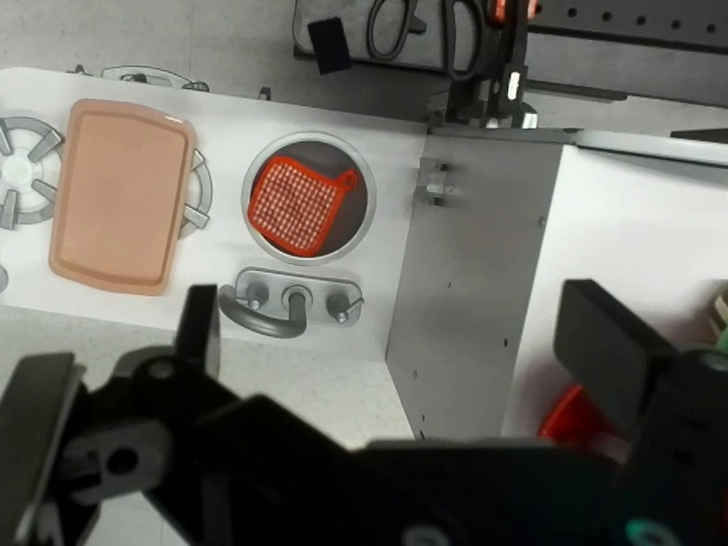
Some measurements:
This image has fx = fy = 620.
<question>When a scanner sweeps this picture from top to bottom, does it reach the red checked mitt at (296, 205) earlier than the faucet at (296, 306)?</question>
<answer>yes</answer>
<question>Reading the photo as a north-up map, which of the faucet at (296, 306) or the red checked mitt at (296, 205) would you reach first when walking in from its northern edge?</question>
<answer>the red checked mitt</answer>
<question>Compared with the spot now at the image centre, does the pink tray at (121, 198) slip out of the picture later or earlier when the camera turns right?</question>
<answer>earlier</answer>
<question>Would the pink tray at (121, 198) be right of centre in a horizontally flipped copy of this image?</question>
<answer>yes</answer>
